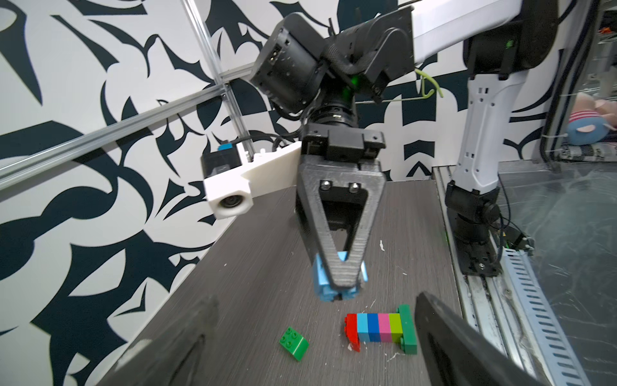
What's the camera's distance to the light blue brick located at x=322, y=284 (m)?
About 0.133 m.
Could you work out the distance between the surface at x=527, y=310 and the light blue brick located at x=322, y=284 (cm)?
Just about 45.4 cm.
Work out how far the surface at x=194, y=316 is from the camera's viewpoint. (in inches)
It's 3.4 in away.
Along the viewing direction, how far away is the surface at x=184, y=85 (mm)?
727 mm, roughly.
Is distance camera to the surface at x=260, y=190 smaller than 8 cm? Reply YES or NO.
NO
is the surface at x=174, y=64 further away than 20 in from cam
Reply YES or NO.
YES
